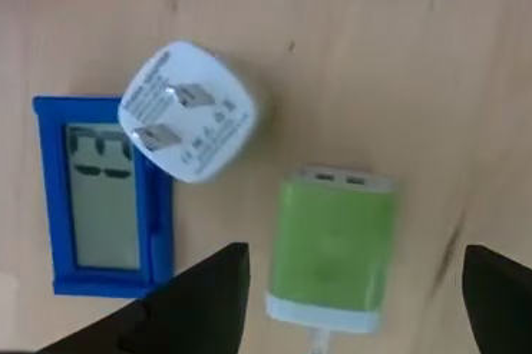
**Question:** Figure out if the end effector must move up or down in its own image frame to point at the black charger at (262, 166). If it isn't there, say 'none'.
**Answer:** none

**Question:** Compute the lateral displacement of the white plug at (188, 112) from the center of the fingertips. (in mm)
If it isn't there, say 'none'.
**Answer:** Left 40 mm

